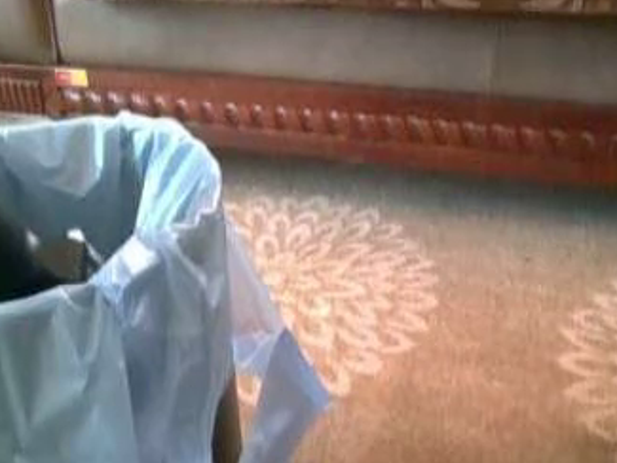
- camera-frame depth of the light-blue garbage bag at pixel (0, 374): 28 centimetres
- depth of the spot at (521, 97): 84 centimetres
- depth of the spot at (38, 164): 46 centimetres
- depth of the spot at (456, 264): 85 centimetres
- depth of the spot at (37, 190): 46 centimetres
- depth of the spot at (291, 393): 35 centimetres
